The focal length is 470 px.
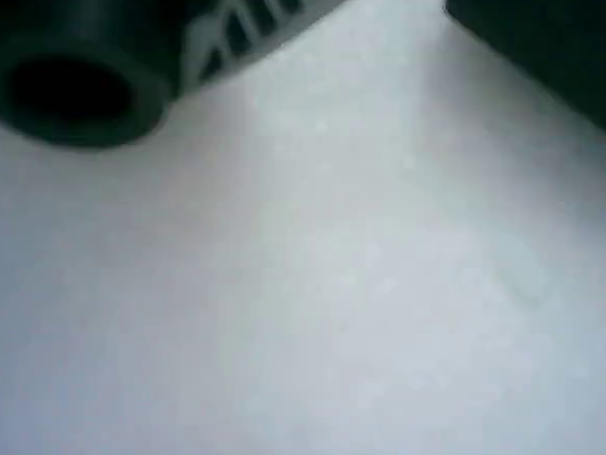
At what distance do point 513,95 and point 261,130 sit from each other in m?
0.067

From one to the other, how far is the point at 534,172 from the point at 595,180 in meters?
0.019

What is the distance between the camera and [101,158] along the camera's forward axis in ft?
0.407

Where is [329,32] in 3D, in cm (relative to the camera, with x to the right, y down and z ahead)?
(0.6, -4.8, 11.6)

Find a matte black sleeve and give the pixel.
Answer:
(67, 85)

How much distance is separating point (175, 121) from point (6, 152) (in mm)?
44

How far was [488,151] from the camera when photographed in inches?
5.15

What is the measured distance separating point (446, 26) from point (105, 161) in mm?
94

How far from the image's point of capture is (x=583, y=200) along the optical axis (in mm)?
139

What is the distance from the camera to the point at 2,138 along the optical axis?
11.9cm

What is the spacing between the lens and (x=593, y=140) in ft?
0.430

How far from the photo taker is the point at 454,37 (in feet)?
0.389

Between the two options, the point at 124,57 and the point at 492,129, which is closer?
the point at 124,57

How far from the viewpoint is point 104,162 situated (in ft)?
0.410

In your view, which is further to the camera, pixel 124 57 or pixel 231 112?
pixel 231 112

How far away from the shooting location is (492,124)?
0.128 meters

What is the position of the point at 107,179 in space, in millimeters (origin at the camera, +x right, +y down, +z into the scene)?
(-53, -13, 127)
